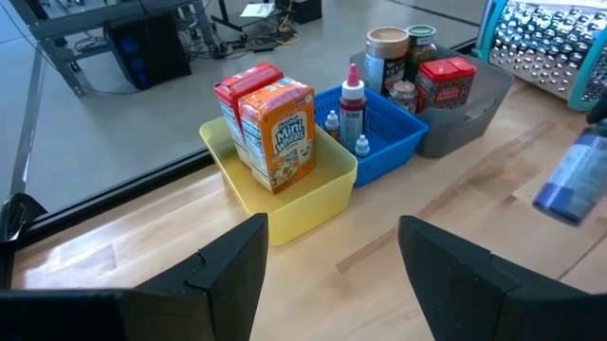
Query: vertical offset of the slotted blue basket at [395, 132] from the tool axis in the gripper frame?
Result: 34 mm down
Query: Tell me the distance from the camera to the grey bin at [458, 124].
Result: 370 mm
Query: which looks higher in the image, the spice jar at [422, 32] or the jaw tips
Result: The spice jar at [422, 32]
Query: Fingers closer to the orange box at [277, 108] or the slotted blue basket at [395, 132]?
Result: The orange box
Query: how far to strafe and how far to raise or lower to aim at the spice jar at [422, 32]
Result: 154 mm right, 95 mm up
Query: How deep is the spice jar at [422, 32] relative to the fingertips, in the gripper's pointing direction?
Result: 381 mm
